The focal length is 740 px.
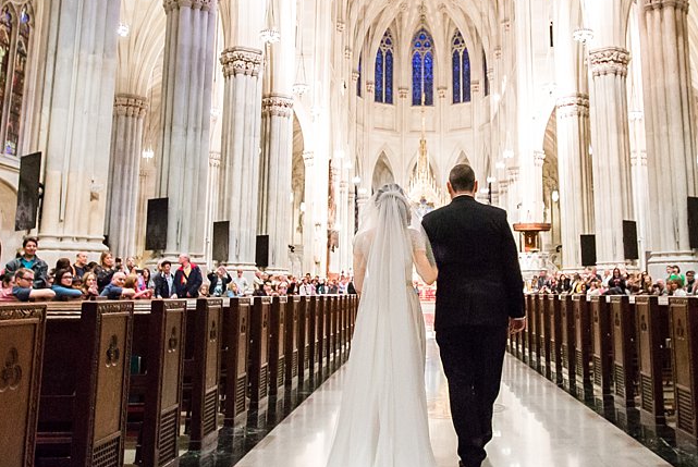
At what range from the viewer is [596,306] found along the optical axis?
831 cm

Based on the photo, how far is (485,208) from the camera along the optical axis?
452 centimetres

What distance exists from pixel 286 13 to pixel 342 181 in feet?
49.2

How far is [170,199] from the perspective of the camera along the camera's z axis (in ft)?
49.5

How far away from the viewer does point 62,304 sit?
5.88 meters

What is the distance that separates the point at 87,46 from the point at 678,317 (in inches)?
340

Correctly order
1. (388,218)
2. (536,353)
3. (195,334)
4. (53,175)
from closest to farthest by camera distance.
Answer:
(388,218) → (195,334) → (53,175) → (536,353)

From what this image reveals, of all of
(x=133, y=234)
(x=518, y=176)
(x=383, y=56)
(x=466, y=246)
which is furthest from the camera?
(x=383, y=56)

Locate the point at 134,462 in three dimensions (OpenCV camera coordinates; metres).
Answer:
(-1.43, 1.52, 5.53)

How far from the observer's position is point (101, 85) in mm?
10703

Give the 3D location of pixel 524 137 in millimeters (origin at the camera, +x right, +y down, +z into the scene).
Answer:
(7487, -4093, 30634)

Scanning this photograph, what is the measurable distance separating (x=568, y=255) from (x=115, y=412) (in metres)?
20.0

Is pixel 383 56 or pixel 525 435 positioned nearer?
pixel 525 435

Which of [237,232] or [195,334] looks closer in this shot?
[195,334]

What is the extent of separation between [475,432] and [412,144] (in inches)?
1653

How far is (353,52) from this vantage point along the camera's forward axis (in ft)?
136

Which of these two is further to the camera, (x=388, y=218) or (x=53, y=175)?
(x=53, y=175)

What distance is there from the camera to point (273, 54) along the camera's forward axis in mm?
24868

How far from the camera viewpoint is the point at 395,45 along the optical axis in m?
45.8

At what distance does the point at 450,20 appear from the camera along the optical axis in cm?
4479

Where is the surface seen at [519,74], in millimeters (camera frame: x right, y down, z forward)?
(7501, -6948, 31199)

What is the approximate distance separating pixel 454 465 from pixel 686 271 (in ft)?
34.3

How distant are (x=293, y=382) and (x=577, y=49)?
1767 centimetres
